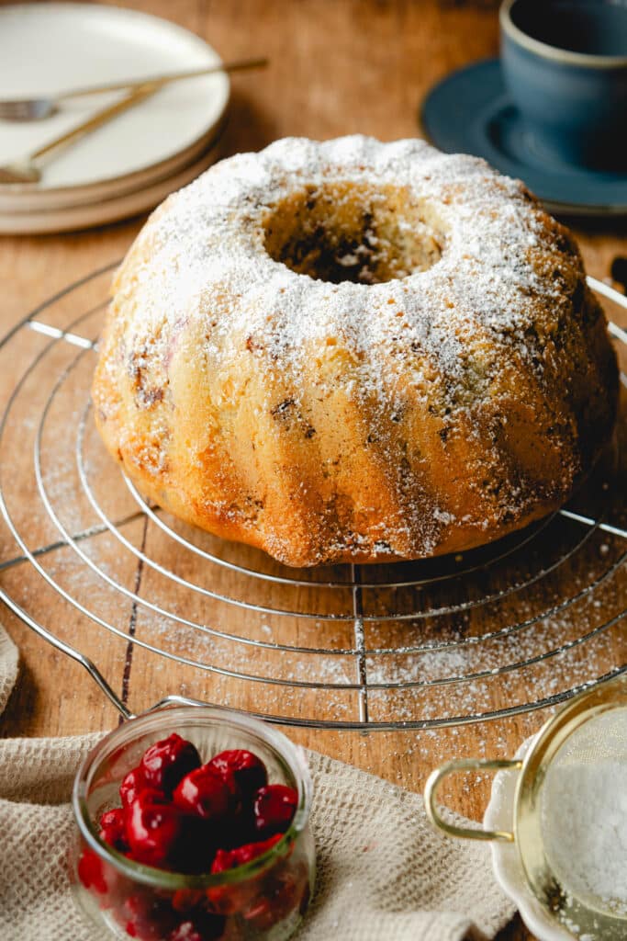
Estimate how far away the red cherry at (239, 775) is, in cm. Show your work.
Edge pixels: (222, 751), (261, 787)
Physical size ≈ 1.8 cm
Size in pixels = sqrt((261 - 222)^2 + (787 - 751)^2) = 53 px
Focal length ≈ 2200 px
Distance = focal length * physical size / size in pixels = 2200 * 1.8 / 53 = 74.7 cm
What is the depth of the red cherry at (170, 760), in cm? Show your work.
Edge pixels: (147, 784), (191, 743)
Physical size ≈ 2.0 cm
Size in pixels = sqrt((191 - 147)^2 + (784 - 743)^2) = 60 px
Distance = focal length * physical size / size in pixels = 2200 * 2.0 / 60 = 73.3 cm
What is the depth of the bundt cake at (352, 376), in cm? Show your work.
Edge pixels: (95, 366), (617, 366)
Physical size ≈ 19.7 cm
Size in pixels = 617 - 95 = 522 px
Distance = focal length * physical size / size in pixels = 2200 * 19.7 / 522 = 83.0 cm
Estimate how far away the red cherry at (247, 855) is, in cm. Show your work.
Edge pixels: (210, 872), (282, 833)
Physical size ≈ 2.7 cm
Size in pixels = sqrt((282 - 210)^2 + (872 - 833)^2) = 82 px
Distance = focal length * physical size / size in pixels = 2200 * 2.7 / 82 = 72.4 cm
